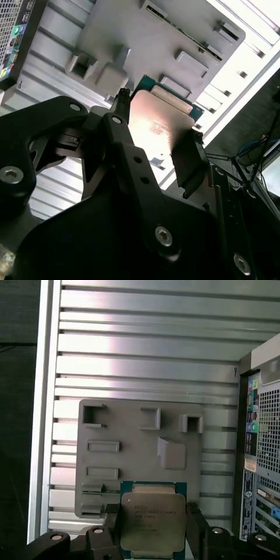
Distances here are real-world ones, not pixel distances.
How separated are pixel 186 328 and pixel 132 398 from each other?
0.160m

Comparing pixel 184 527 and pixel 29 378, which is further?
pixel 29 378

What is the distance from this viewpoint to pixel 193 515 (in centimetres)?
13.5

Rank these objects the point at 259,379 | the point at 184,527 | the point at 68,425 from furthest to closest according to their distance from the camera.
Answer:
the point at 68,425 > the point at 259,379 > the point at 184,527

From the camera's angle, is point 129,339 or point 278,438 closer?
point 278,438

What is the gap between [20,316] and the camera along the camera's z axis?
4.222ft

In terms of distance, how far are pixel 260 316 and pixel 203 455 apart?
271mm

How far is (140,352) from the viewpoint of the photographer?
416 mm

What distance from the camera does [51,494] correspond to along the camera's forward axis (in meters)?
0.411

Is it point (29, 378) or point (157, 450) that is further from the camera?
point (29, 378)

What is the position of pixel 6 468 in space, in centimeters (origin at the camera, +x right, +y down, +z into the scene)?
(-73.0, 26.3, 124.5)

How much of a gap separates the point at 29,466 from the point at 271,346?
126.7cm

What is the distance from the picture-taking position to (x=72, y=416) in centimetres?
41.4

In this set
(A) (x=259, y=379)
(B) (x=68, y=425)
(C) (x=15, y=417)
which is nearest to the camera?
(A) (x=259, y=379)

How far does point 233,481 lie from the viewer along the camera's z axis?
414 mm

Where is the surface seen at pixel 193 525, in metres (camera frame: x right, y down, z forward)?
(0.030, 0.059, 0.129)

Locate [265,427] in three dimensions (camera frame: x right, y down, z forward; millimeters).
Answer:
(183, 12, 337)

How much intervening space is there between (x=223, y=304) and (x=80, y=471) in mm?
393

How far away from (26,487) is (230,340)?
124.3 centimetres

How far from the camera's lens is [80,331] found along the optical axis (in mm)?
418

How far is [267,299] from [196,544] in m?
0.459

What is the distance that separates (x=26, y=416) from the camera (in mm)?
1258

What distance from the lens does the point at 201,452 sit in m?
0.408
